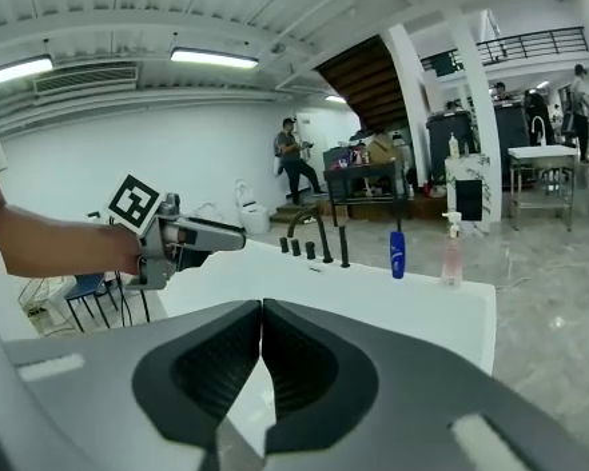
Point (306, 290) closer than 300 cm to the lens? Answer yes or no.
yes

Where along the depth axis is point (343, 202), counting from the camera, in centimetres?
297.3 cm.

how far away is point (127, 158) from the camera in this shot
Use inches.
The camera is 87.7 in from point (127, 158).

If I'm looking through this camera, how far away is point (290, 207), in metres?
4.109 m or so.

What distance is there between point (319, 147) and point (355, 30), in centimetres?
312.6 cm

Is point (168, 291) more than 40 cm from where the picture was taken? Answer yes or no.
yes

